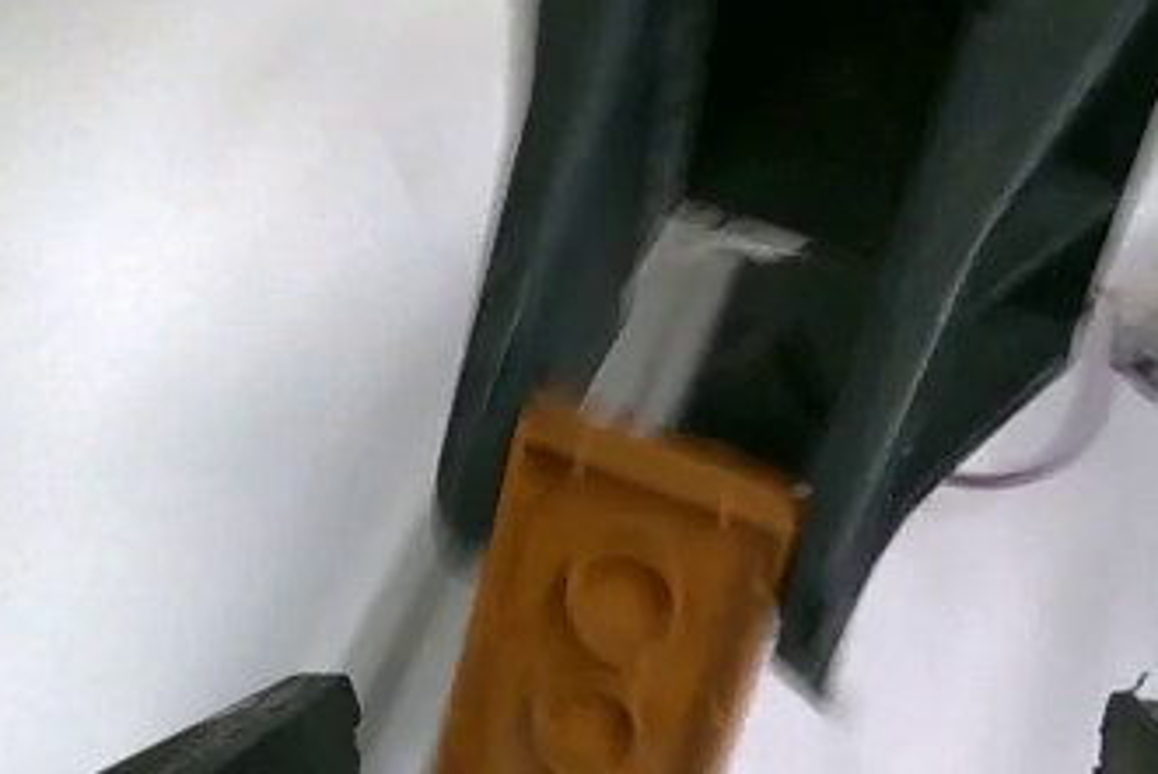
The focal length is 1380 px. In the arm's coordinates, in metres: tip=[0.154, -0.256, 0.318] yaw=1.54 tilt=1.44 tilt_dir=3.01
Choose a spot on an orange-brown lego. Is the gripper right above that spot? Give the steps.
Orange-brown lego: pixel (638, 551)
Spot straight below the gripper: (711, 719)
Gap right in the image ≈ -0.014 m
Gap up in the image ≈ 0.014 m
Image right, in the arm's axes = (cos(yaw), sin(yaw)) = (cos(1.54), sin(1.54)) = (0.031, 1.000)
Image up, in the arm's axes = (-sin(yaw), cos(yaw)) = (-1.000, 0.031)
Move = gap right × image right + gap up × image up = -0.014 × (0.031, 1.000) + 0.014 × (-1.000, 0.031) = (-0.014, -0.014) m
Target = tip + move = (0.154, -0.256) + (-0.014, -0.014) = (0.140, -0.270) m
Distance to move = √((-0.014)² + (-0.014)²) = 0.01980 m
Lined up (within 0.02 m)? 0.01980 < 0.02, so yes
